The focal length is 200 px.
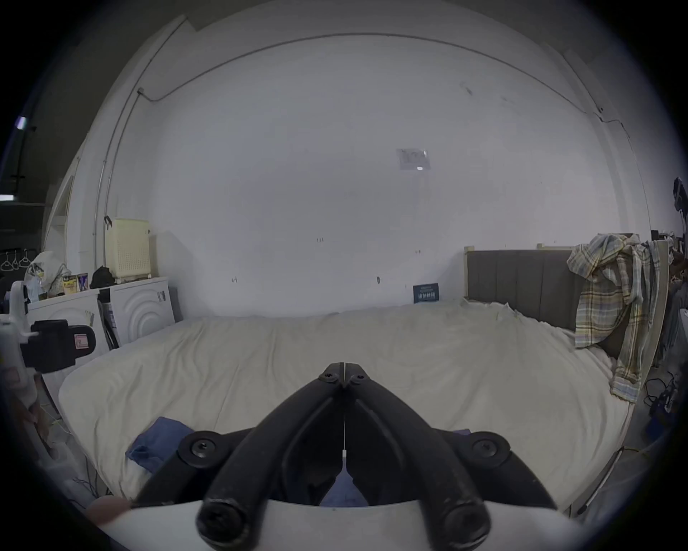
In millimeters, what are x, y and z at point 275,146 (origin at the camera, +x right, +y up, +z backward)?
(-480, 903, -1192)

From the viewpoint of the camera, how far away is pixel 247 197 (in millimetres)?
1229

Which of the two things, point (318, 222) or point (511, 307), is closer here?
point (511, 307)

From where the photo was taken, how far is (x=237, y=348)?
72.1cm

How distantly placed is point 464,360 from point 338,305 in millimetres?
869

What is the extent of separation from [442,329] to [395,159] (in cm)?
107.4

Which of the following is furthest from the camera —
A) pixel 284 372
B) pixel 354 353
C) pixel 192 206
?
pixel 192 206

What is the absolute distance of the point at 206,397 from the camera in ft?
1.305

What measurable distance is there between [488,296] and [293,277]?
1137 millimetres

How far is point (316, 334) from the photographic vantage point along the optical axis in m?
0.854

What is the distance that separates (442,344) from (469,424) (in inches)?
13.91

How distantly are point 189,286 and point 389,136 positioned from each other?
1.851 metres

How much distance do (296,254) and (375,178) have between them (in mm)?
701

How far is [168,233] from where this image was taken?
1.279m

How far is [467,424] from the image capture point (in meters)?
0.270

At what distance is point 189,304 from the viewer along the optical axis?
4.316 ft

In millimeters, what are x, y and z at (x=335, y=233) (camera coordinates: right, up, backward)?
(-49, 260, -1230)

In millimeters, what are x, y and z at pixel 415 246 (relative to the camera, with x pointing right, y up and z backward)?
(449, 183, -1219)

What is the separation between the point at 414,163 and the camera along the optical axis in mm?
1173

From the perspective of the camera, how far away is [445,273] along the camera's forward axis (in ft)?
4.015

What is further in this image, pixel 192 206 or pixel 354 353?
pixel 192 206

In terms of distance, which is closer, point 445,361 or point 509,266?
point 445,361

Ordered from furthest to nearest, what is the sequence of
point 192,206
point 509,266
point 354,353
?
point 192,206 → point 509,266 → point 354,353
